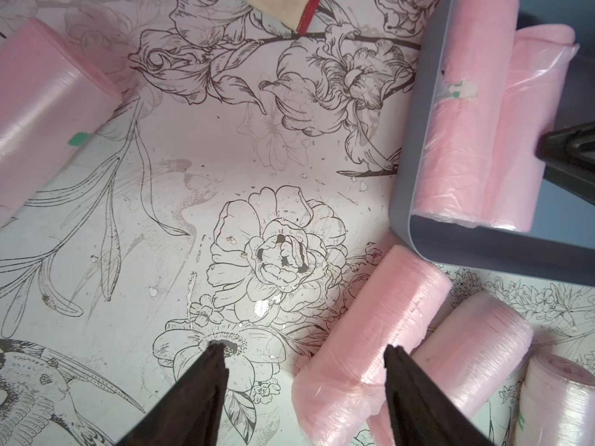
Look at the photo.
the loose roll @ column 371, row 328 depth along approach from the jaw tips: 5.7 cm
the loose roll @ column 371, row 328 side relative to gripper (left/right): right
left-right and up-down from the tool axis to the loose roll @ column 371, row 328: right: 4.3 cm and down: 5.0 cm
